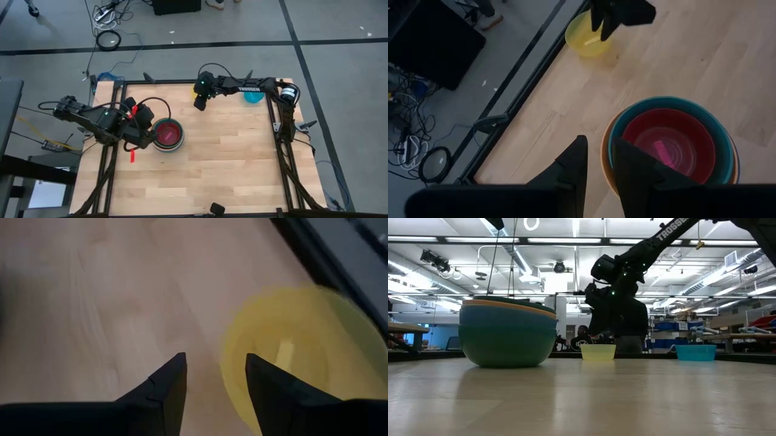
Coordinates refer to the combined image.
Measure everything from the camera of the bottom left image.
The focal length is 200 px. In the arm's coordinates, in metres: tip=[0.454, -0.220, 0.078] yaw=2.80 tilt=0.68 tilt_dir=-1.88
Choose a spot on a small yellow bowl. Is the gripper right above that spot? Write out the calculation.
Small yellow bowl: pixel (291, 357)
Going straight down, the gripper lands at: (209, 373)
Offset right in the picture ≈ 0.076 m
Offset up in the picture ≈ 0.014 m
Picture right, in the arm's axes = (cos(yaw), sin(yaw)) = (cos(2.80), sin(2.80)) = (-0.942, 0.335)
Picture up, in the arm's axes = (-sin(yaw), cos(yaw)) = (-0.335, -0.942)
Move = offset right * picture right + offset up * picture up = 0.076 * (-0.942, 0.335) + 0.014 * (-0.335, -0.942) = (-0.076, 0.012) m
Target = tip + move = (0.454, -0.220) + (-0.076, 0.012) = (0.378, -0.208) m
Distance to move = sqrt((-0.076)^2 + 0.012^2) = 0.077 m
Lined up (within 0.02 m)? 0.077 >= 0.02, so no
